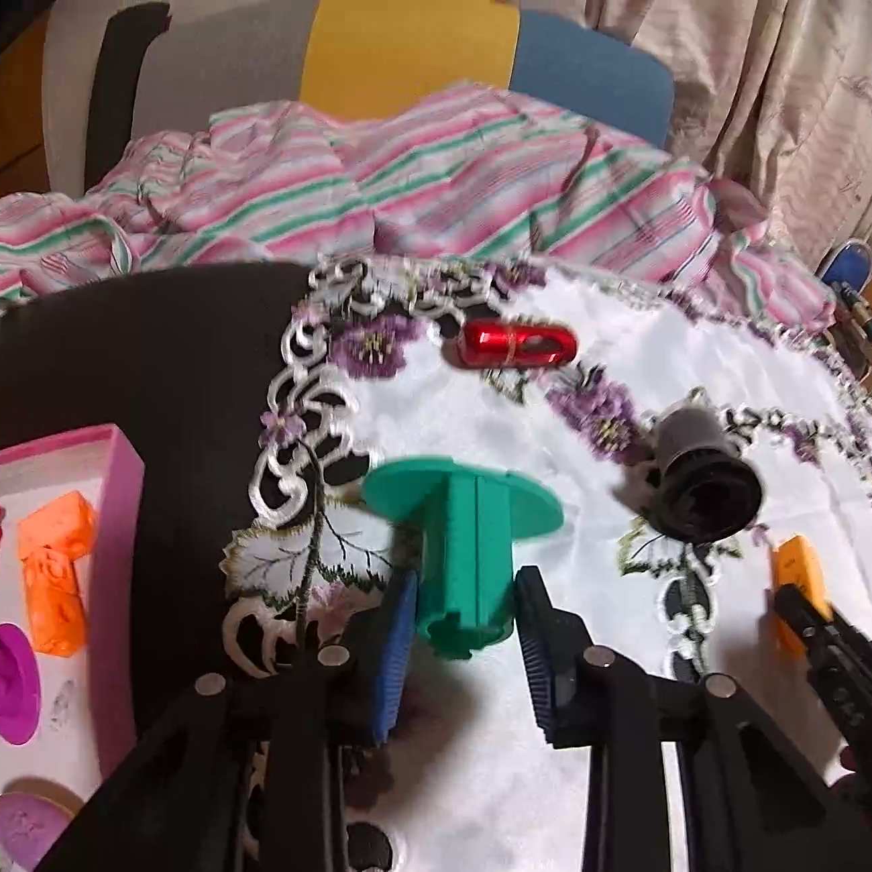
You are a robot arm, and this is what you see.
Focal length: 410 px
If a visual-servo error is the red metallic capsule at (514,344)'s pixel position minus the black cylindrical filter at (702,480)'s, does the x part of that error point left or right?
[A] right [B] left
Answer: B
If the pink tray at (119,510) were pushed a little toward the right edge of the frame, would it get farther from the centre?
[A] no [B] yes
Answer: A
For a vector drawn from the black cylindrical filter at (702,480) to the red metallic capsule at (514,344) in image coordinates, does its horizontal component point right or left?
[A] left [B] right
Answer: A
